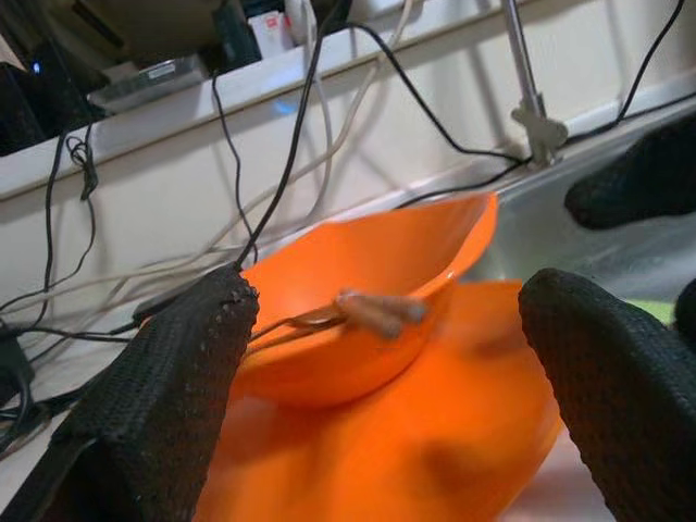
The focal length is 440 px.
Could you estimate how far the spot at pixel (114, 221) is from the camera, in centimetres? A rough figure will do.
53 cm.

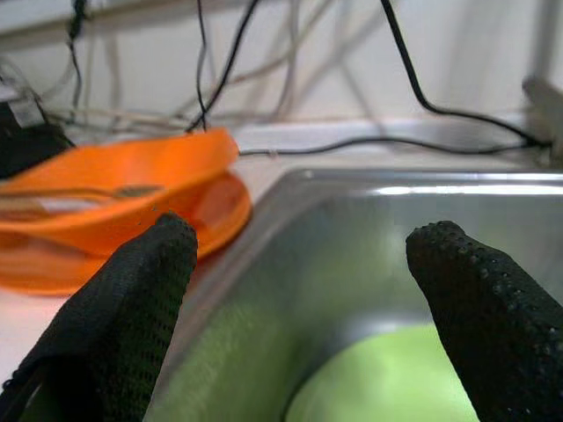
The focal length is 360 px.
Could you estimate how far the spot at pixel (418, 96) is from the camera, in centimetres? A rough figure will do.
31 cm.

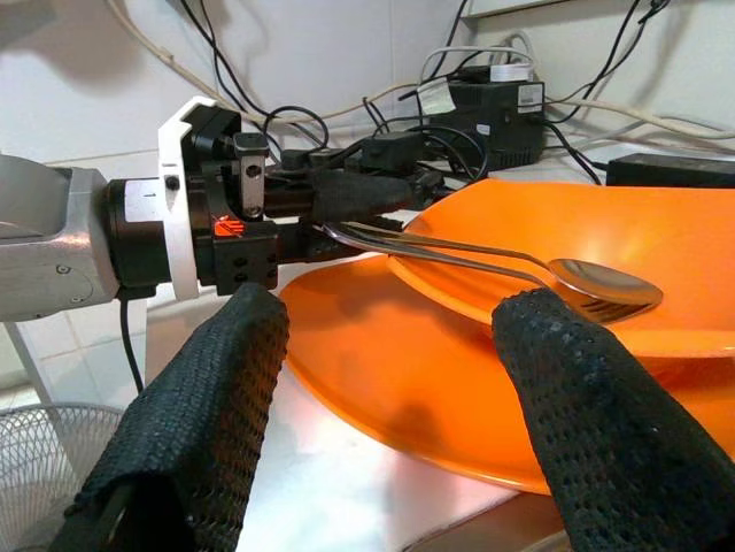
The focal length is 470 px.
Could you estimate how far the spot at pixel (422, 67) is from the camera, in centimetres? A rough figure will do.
77 cm.

